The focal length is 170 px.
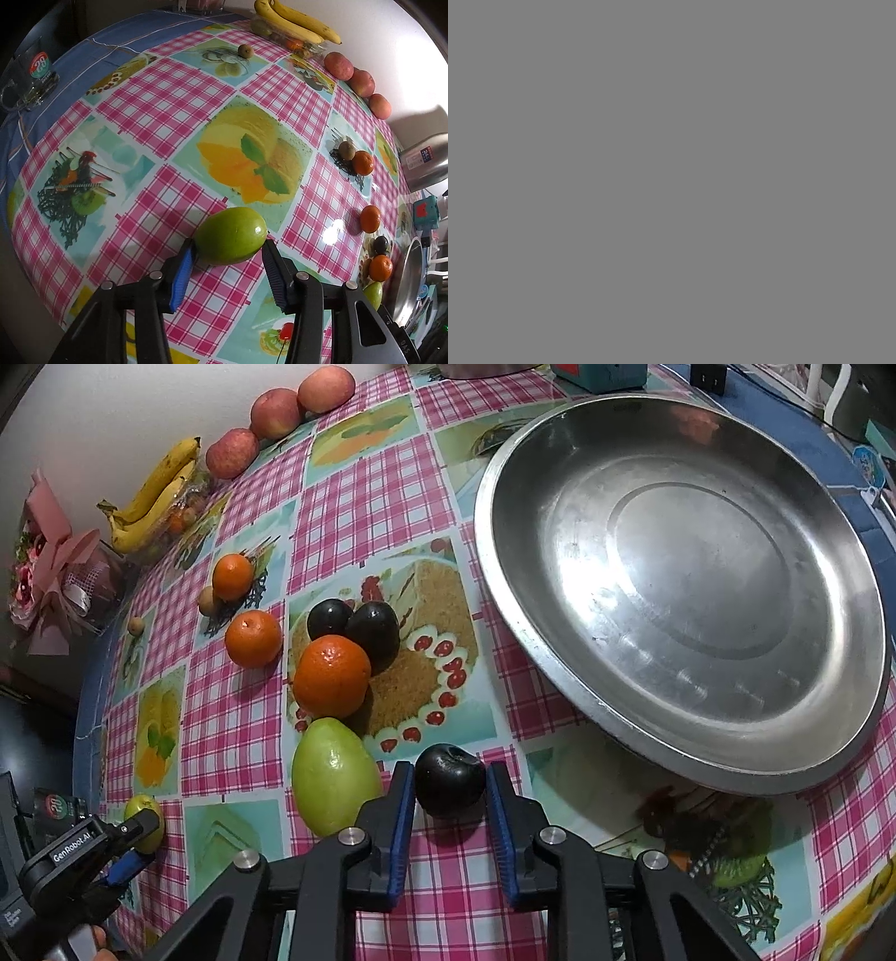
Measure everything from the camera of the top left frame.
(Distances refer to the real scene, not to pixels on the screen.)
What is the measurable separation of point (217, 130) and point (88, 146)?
0.436 ft

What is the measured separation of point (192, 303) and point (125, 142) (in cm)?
15.1

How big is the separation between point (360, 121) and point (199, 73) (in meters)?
0.31

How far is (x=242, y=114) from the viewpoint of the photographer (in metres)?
0.17

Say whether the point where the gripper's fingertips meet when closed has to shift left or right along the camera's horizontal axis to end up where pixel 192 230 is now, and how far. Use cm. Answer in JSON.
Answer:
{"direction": "left", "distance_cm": 2.7}

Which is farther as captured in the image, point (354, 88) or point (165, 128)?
point (354, 88)

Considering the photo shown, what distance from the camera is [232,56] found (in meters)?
0.20

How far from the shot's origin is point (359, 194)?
19.1 centimetres

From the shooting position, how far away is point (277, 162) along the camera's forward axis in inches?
6.57

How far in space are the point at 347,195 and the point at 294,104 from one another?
0.14m

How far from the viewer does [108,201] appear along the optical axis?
11.8cm

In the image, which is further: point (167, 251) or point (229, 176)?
point (229, 176)

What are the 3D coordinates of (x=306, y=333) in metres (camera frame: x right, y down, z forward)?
(0.026, 0.045, 0.039)

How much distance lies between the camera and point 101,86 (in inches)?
5.57

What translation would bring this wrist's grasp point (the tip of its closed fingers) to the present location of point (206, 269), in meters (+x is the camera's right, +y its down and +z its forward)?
(-0.016, 0.022, -0.007)

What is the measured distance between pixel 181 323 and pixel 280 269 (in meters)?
0.09

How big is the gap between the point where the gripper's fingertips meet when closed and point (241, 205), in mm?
35

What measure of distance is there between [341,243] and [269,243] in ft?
0.41

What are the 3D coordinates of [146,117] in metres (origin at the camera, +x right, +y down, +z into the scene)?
(-0.080, -0.079, 0.145)

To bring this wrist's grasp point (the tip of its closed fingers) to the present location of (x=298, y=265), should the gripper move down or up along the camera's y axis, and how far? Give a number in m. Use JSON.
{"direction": "down", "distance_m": 0.030}

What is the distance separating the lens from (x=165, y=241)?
124mm

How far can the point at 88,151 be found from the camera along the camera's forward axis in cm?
12.2

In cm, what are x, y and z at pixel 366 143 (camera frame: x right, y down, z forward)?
(25.9, -9.9, 23.0)

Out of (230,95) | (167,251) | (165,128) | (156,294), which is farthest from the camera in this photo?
(230,95)

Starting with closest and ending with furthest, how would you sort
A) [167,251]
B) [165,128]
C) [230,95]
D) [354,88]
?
[167,251], [165,128], [230,95], [354,88]

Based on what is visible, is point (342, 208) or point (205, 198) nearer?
point (205, 198)

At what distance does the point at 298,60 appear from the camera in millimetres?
247
